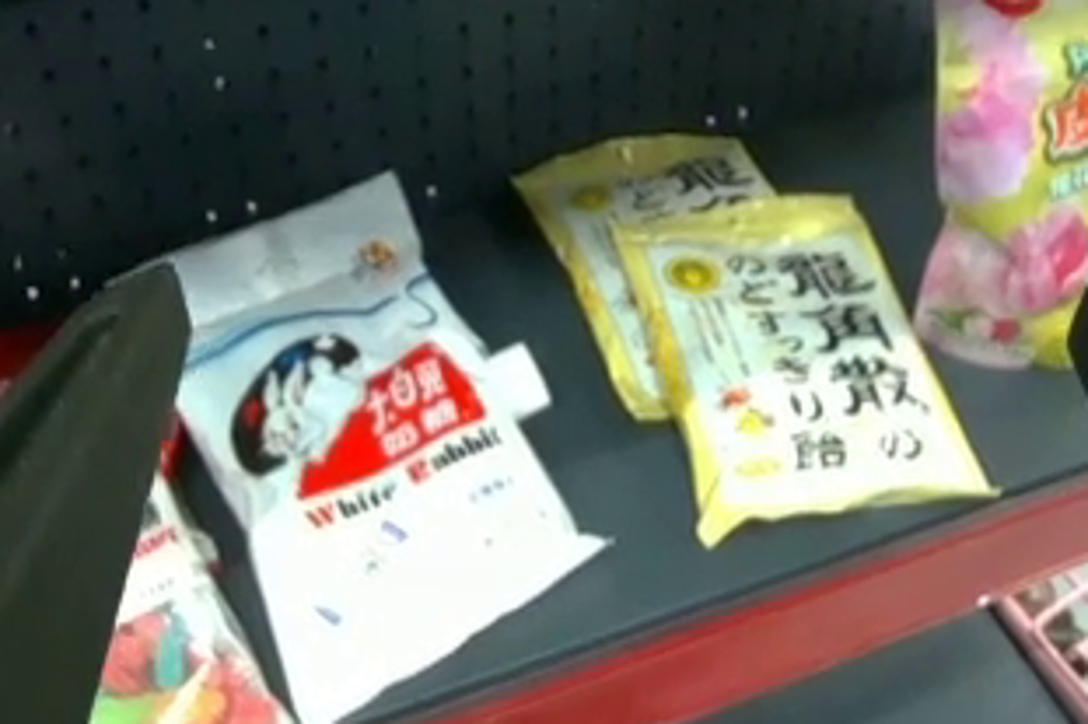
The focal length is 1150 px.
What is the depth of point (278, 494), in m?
0.457
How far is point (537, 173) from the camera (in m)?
0.637
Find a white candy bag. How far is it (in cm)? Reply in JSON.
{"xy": [355, 431], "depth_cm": 47.7}
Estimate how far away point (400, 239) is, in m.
0.543
